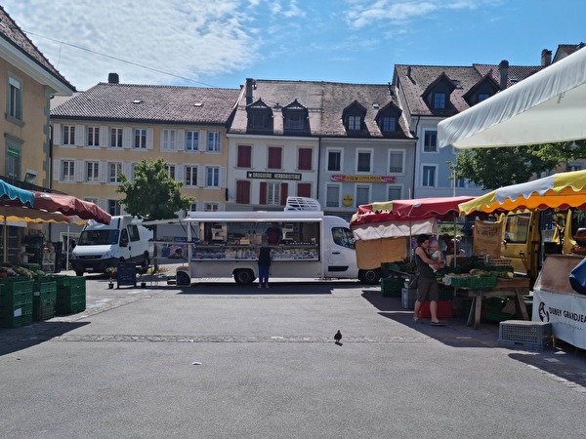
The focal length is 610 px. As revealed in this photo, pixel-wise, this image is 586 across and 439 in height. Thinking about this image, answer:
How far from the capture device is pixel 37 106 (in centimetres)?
2495

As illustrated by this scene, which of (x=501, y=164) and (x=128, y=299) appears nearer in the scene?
(x=128, y=299)

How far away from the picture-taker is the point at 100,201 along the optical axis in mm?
44875

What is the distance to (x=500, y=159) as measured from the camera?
32344 mm

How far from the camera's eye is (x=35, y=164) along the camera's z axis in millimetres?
25016

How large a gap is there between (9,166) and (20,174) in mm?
920

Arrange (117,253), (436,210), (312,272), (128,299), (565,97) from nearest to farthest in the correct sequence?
(565,97), (436,210), (128,299), (312,272), (117,253)

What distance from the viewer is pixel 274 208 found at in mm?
45281

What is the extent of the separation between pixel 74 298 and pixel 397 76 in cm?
4244

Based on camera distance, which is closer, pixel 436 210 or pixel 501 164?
pixel 436 210

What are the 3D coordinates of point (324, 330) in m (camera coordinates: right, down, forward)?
(0.56, 1.95, 10.70)

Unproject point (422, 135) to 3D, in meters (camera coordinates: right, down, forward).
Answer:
(9.60, -6.27, 45.12)

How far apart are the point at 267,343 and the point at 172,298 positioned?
8.26 meters

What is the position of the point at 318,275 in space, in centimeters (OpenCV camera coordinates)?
(89, 193, 2094)

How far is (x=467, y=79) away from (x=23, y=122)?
36707 millimetres

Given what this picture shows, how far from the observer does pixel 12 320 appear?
10727mm

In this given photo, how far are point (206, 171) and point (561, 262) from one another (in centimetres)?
3792

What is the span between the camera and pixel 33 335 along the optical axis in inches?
398

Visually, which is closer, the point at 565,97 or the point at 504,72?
the point at 565,97

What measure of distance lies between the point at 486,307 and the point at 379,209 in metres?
4.21

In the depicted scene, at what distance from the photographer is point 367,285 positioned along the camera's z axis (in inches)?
848

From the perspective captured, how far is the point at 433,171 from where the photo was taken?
148ft

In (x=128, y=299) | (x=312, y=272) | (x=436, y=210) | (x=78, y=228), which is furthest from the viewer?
(x=78, y=228)
